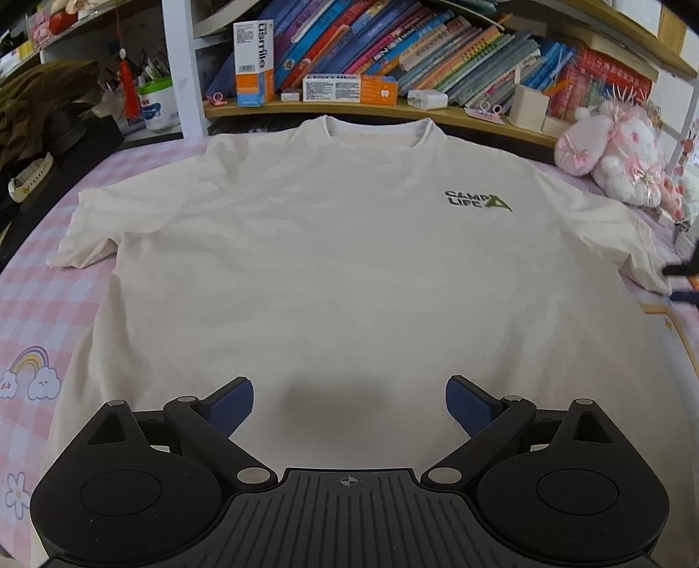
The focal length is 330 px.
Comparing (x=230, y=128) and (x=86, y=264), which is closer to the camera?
(x=86, y=264)

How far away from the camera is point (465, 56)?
1.304 ft

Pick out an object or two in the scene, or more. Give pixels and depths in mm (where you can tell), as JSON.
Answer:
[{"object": "cream T-shirt", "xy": [332, 271], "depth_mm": 242}, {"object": "low wooden shelf", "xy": [376, 112], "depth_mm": 430}, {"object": "pink checked cloth", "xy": [31, 306]}, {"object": "small dark logo", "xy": [476, 202], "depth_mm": 317}]

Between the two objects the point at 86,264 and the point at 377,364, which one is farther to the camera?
the point at 86,264

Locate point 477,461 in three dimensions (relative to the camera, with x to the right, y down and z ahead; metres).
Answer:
(0.029, 0.036, 0.063)

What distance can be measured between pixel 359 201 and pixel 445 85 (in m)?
0.326

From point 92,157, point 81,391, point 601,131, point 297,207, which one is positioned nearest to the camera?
point 81,391

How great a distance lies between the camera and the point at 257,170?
350 millimetres

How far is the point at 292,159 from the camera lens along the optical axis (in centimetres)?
36.6

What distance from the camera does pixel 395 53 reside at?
1.325ft

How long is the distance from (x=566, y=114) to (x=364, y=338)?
556mm

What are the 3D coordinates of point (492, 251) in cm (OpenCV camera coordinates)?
(12.6, -4.3, 26.8)

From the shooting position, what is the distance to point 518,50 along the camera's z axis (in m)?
0.368

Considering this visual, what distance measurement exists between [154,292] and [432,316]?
0.674 ft

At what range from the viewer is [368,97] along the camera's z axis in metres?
0.422

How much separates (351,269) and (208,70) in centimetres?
51.2

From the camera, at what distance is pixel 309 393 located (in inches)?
6.98

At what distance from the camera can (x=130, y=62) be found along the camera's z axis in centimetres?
45.2
